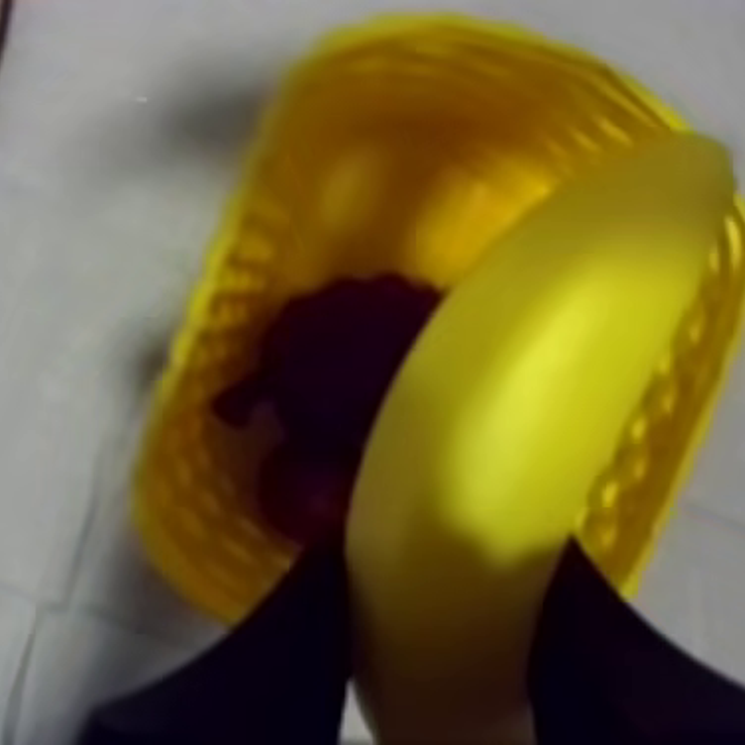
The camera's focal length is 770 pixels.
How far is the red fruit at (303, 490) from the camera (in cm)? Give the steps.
Physical span ≈ 3.5 cm
Edge pixels: (293, 537), (313, 450)
Apparent span = √((313 − 293)² + (537 − 450)²) = 89 px
Distance from the camera = focal length × physical span ÷ apparent span = 770 × 3.5 ÷ 89 = 30.3 cm
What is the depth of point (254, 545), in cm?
27.7
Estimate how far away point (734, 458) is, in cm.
38.4
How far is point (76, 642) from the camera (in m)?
0.31
